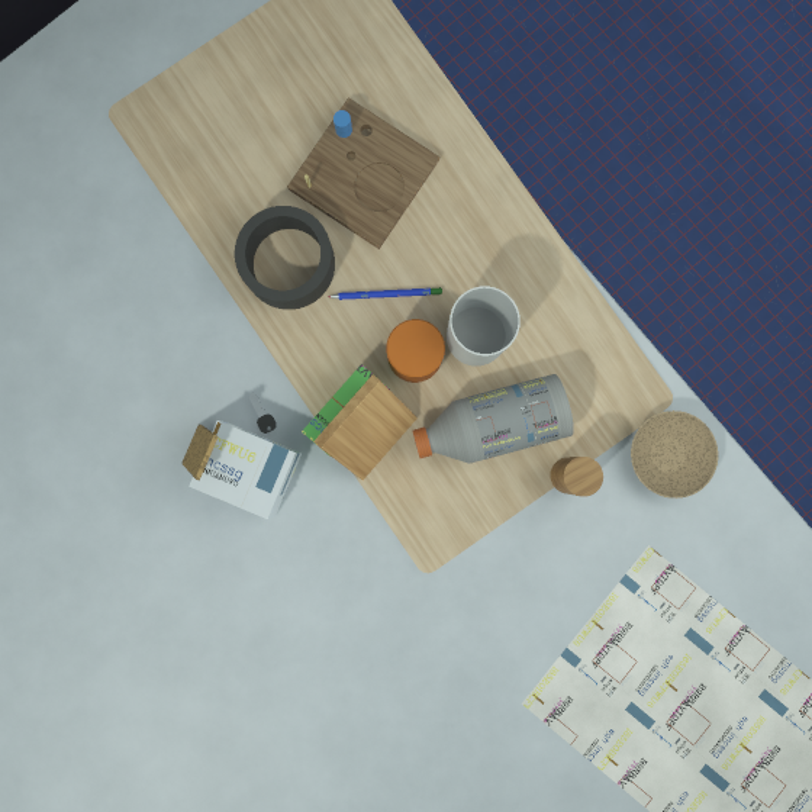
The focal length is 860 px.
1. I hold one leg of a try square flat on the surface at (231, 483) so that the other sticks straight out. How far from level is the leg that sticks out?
90°.
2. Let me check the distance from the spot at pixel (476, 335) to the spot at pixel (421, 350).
80 mm.
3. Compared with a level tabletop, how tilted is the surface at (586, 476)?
0°.
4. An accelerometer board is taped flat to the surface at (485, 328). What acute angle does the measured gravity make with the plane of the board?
90°.
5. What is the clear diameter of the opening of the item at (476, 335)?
62 mm.
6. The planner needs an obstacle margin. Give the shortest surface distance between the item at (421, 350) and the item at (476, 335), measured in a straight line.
6 mm.
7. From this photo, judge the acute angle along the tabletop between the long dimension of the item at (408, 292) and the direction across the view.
3°.
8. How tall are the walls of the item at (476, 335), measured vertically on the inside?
92 mm.
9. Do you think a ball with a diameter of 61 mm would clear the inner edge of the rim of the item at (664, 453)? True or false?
True.
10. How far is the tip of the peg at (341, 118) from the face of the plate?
29 mm.
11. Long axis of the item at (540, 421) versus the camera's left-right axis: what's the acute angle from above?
15°.
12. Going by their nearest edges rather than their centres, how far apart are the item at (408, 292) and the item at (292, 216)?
6 mm.
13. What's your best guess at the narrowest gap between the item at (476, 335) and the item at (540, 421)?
29 mm.
